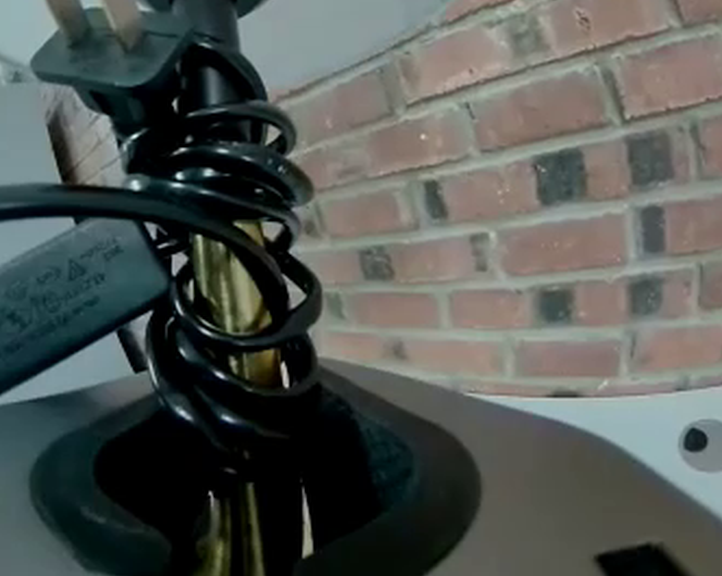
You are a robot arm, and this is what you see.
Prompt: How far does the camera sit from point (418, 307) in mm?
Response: 386 millimetres

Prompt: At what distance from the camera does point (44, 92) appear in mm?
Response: 599 millimetres

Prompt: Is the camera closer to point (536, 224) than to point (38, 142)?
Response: yep

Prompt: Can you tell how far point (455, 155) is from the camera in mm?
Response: 290 millimetres

